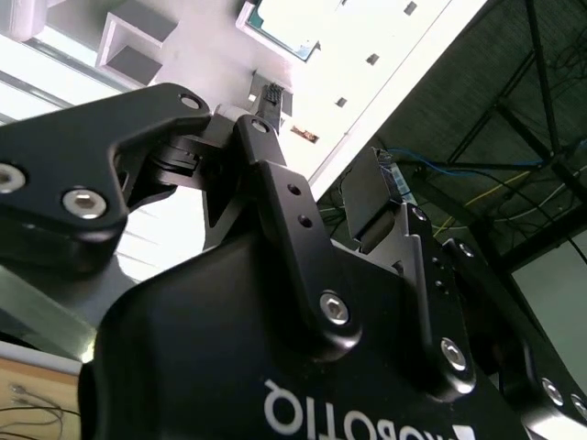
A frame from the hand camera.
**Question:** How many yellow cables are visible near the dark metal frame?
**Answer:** One

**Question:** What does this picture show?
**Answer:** A close view of a black robotic gripper over a pale work surface, with a dark floor, a black metal frame and loose cables off to the side.

**Question:** Compute the norm of the vector from the surface at [138, 368] to the surface at [435, 47]. In mm, please. Answer in JSON.
**Answer:** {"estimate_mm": 285}

**Question:** how far away is the surface at [412, 209] from the camera in this shot
In mm, please. Answer in JSON.
**Answer:** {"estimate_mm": 131}

**Question:** What's the as-the-crow-flies distance from the point at [280, 28] to the surface at [412, 209] (mm)? Answer in JSON.
**Answer:** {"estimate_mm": 173}

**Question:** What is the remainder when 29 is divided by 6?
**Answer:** Five

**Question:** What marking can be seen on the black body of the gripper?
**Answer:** It has white brand lettering that appears upside down or flipped in the view.

**Question:** From where the camera sits, does the surface at [138, 368] lie nearer than the point at [280, 28]? Answer in JSON.
**Answer:** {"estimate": true}

